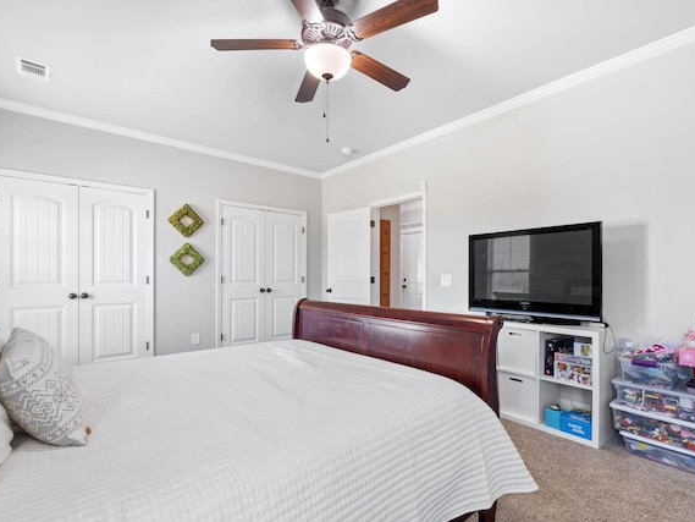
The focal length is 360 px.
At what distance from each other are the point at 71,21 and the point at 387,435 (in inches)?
112

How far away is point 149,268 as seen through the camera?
3851 millimetres

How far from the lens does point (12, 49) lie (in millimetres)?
2443

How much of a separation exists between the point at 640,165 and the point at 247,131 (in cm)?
344

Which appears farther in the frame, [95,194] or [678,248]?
[95,194]

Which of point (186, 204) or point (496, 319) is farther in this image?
point (186, 204)

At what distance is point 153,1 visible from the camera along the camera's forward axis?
6.52 feet

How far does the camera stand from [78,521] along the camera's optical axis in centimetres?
67

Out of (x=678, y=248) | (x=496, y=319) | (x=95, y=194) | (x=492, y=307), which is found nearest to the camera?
(x=496, y=319)

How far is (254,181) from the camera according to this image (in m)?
4.68

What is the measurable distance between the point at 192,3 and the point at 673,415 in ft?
11.9

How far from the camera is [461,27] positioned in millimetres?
2146

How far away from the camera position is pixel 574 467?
2075mm

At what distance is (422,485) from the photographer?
1130mm

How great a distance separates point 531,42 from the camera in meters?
2.28

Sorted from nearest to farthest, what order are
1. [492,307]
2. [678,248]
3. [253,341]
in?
1. [678,248]
2. [492,307]
3. [253,341]

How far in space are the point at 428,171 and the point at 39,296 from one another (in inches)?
155

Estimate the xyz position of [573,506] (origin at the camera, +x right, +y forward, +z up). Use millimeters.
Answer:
(1117, 1730, -1212)

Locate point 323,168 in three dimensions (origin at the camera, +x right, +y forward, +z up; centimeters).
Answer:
(-34, 508, 132)

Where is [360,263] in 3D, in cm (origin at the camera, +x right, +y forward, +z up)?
(18, 460, -3)

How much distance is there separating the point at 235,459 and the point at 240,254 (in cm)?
382

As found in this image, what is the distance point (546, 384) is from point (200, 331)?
140 inches

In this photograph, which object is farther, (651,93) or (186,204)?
(186,204)
